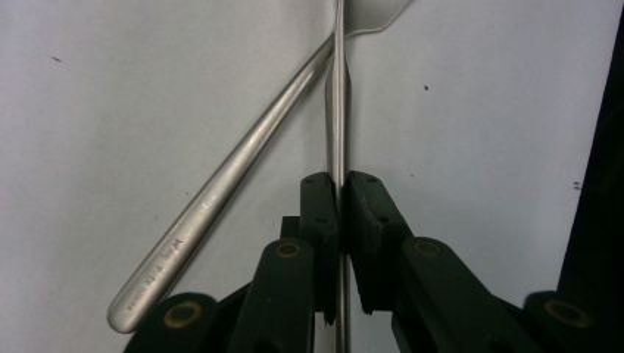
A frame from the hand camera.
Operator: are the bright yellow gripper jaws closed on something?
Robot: jaws are dark, not yellow, but yes
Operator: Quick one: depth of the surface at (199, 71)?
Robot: The surface at (199, 71) sits about 4.5 in away.
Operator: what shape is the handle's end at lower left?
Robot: rounded
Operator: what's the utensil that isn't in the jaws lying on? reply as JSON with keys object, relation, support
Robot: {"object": "metal utensil", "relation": "on", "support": "white surface"}
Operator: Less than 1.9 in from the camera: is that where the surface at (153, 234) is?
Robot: no
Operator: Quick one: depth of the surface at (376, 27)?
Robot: The surface at (376, 27) sits about 4.5 in away.
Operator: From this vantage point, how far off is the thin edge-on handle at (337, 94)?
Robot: 4.4 in or so.
